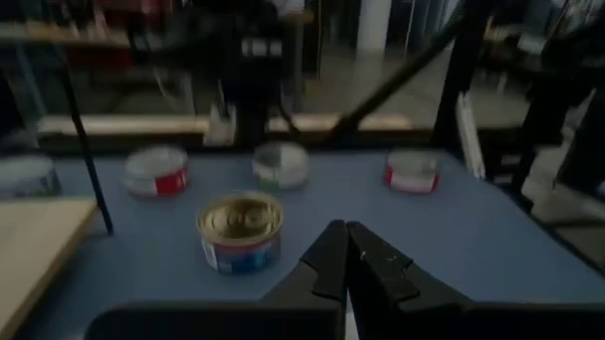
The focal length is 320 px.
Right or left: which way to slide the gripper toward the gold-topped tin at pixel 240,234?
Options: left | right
left
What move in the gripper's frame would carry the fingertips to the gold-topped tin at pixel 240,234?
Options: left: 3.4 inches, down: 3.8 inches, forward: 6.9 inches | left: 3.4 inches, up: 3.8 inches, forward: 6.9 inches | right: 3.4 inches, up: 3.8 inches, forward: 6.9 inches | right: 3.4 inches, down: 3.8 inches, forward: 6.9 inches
left: 3.4 inches, down: 3.8 inches, forward: 6.9 inches
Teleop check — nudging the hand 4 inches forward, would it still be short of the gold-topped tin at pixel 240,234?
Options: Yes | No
Yes
